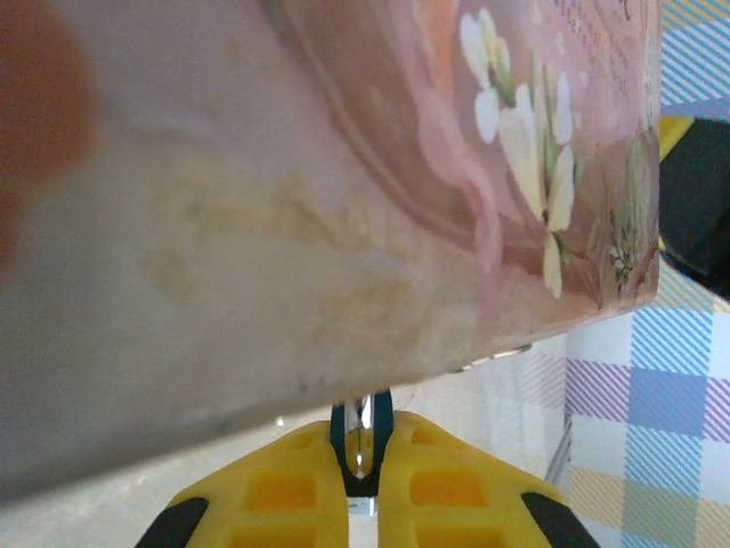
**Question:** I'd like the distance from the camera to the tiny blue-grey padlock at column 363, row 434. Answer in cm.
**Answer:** 7.5 cm

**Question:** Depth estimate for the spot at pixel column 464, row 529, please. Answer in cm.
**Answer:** 5.8 cm

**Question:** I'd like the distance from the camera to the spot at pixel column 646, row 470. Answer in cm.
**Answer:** 63.7 cm

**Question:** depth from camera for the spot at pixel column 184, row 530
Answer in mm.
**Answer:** 56 mm

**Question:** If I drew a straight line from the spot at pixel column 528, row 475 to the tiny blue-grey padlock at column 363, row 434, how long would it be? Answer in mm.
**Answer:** 26 mm

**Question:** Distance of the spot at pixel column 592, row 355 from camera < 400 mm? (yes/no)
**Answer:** no

